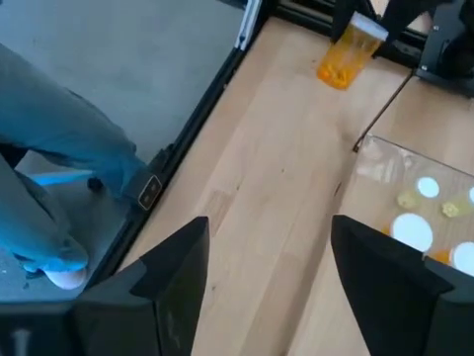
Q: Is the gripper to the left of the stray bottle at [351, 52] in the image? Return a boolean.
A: True
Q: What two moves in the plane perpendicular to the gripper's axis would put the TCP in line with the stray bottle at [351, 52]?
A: 0.091 m to the right / 0.060 m up.
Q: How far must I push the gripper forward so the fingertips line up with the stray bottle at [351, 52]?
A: Approximately 0.234 m.
